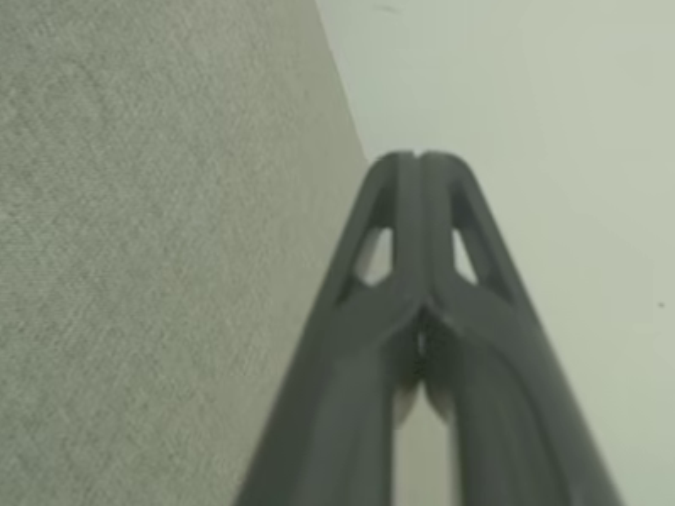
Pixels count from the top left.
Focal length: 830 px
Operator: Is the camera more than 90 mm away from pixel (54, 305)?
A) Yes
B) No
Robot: A) Yes
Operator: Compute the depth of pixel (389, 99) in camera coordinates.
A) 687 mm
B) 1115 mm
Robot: A) 687 mm
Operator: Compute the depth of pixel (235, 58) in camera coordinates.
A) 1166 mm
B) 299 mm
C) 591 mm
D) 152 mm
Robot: B) 299 mm
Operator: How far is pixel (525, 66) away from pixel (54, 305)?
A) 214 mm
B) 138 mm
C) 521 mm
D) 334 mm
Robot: C) 521 mm
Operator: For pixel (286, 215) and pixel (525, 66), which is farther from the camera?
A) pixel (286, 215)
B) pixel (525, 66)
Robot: B) pixel (525, 66)
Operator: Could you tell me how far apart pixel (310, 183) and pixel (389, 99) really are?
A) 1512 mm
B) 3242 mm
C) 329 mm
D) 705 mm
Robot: C) 329 mm
